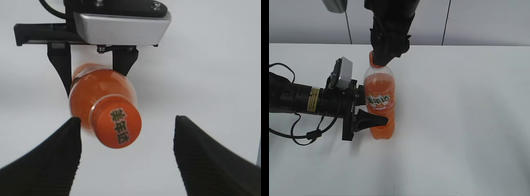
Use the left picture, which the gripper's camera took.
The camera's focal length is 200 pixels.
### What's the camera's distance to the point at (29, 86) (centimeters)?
31.8 cm

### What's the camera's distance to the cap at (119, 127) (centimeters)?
11.6 cm

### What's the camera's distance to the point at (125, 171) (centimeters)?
38.1 cm

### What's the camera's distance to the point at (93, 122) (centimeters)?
11.9 cm

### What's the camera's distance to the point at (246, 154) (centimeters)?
44.9 cm

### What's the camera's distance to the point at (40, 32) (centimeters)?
20.4 cm

